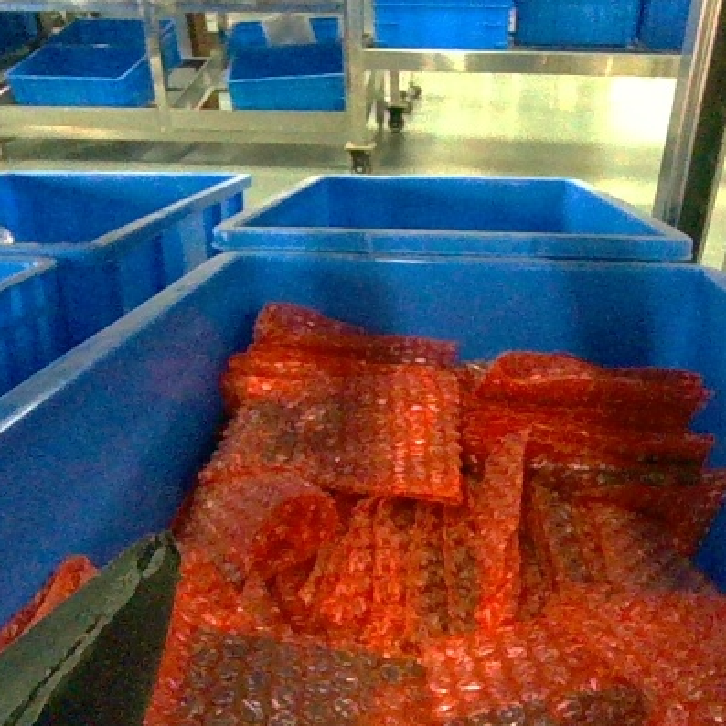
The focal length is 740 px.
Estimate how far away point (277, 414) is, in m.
0.439
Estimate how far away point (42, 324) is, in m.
0.501
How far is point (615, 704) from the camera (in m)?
0.236
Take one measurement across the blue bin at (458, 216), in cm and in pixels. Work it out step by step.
Physical size: about 34.9 cm
Edge pixels: (246, 212), (655, 220)
Size in the image = sqrt((655 - 246)^2 + (220 - 212)^2) = 409 px
